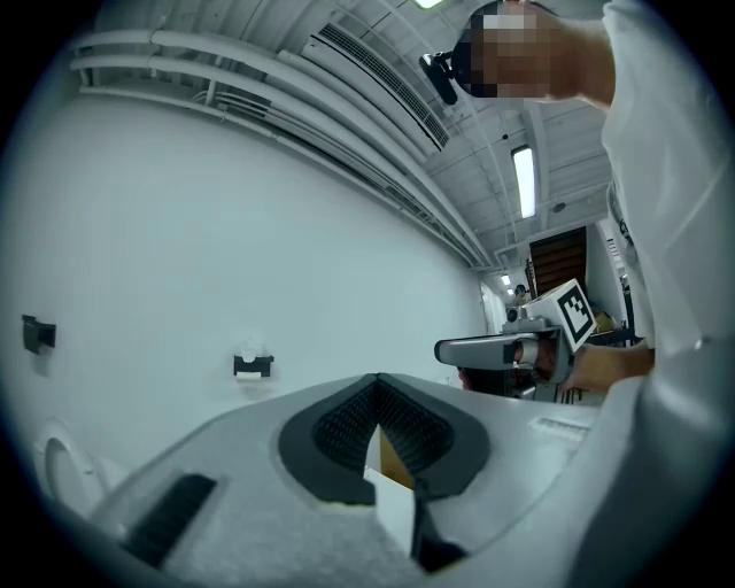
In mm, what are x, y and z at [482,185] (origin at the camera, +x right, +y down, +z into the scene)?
(1457, -1392, 1782)

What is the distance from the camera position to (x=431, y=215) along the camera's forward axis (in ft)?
6.70

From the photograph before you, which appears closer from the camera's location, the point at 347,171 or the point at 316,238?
the point at 316,238

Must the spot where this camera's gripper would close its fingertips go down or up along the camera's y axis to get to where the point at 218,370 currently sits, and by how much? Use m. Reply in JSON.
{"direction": "down", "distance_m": 0.290}

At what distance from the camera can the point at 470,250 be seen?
276.4 centimetres

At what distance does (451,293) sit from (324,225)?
2.16m

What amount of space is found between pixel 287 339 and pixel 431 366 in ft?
4.92

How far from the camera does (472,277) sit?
3.69 meters

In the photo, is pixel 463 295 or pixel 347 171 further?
pixel 463 295

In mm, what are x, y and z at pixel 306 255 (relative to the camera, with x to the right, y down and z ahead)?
(-397, -237, 1032)

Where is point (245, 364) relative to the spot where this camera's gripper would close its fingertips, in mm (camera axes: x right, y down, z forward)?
(-583, 277, 558)

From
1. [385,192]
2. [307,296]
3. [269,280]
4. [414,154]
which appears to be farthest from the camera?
[385,192]

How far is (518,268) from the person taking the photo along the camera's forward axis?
3939 mm

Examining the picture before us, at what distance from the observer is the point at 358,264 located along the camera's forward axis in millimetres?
1329

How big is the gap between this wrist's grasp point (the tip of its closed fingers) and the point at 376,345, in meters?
1.20

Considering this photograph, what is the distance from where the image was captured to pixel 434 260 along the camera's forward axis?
2.35 m

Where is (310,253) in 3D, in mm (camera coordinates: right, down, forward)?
(-376, -257, 1060)

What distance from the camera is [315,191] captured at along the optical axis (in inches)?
46.51

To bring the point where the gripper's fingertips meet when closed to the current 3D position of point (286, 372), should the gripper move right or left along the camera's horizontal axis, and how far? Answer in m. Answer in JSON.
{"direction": "left", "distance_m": 0.436}

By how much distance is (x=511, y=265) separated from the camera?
362.7cm

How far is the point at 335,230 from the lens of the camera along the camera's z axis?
4.081ft

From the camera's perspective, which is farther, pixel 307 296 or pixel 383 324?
pixel 383 324

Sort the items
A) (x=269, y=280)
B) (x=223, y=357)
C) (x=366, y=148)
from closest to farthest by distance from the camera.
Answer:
(x=223, y=357), (x=269, y=280), (x=366, y=148)

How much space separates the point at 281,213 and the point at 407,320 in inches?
52.59

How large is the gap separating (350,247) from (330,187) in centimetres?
55.6

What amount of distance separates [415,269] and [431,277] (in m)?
0.37

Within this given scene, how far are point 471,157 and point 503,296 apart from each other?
598.6cm
